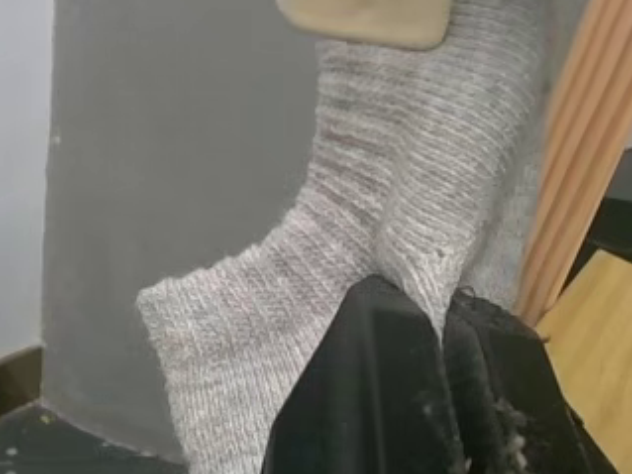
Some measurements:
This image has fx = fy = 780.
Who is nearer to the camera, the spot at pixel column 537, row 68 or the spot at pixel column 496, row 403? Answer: The spot at pixel column 496, row 403
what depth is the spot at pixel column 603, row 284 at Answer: 47.3 centimetres
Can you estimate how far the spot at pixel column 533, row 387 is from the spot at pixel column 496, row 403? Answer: 0.5 centimetres
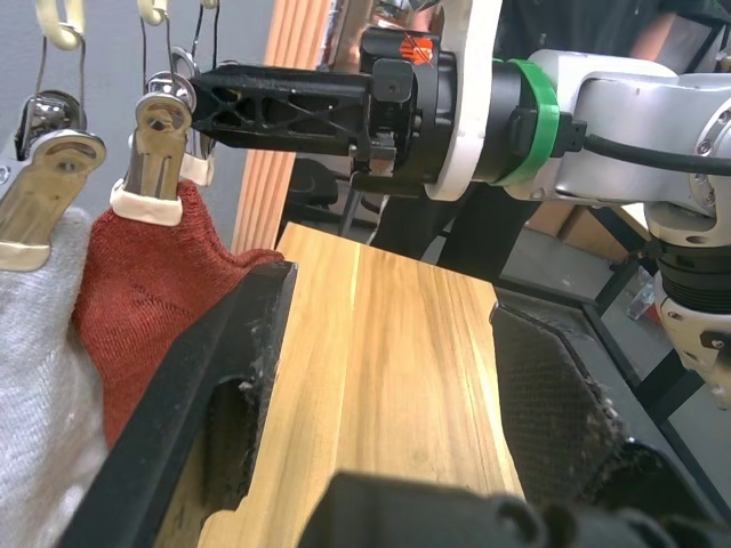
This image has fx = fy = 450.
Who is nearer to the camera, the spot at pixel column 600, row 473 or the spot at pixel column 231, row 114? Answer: The spot at pixel column 600, row 473
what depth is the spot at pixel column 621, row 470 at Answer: 6.1 centimetres
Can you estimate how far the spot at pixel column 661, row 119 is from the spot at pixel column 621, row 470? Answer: 15.1 centimetres
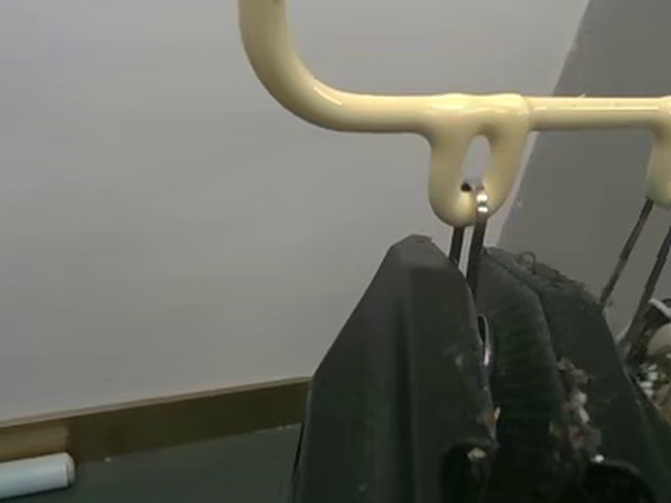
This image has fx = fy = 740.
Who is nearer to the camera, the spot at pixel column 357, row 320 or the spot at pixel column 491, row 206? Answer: The spot at pixel column 357, row 320
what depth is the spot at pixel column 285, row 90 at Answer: 9.2 centimetres
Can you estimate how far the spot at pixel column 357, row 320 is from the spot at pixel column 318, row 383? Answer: 0.8 centimetres
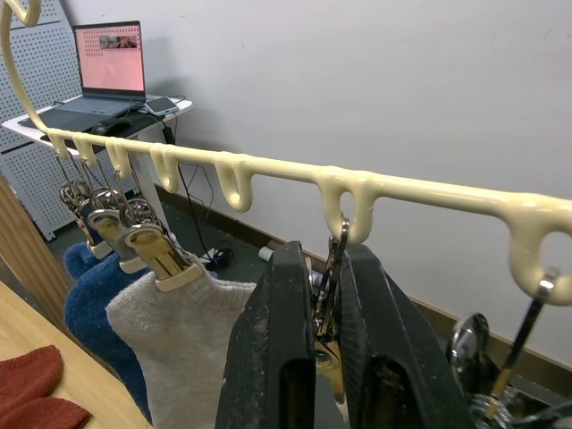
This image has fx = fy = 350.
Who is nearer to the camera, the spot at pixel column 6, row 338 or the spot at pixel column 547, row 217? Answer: The spot at pixel column 547, row 217
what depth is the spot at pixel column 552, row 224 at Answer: 6.7 centimetres
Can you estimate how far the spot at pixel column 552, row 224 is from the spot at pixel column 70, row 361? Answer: 41.5 centimetres
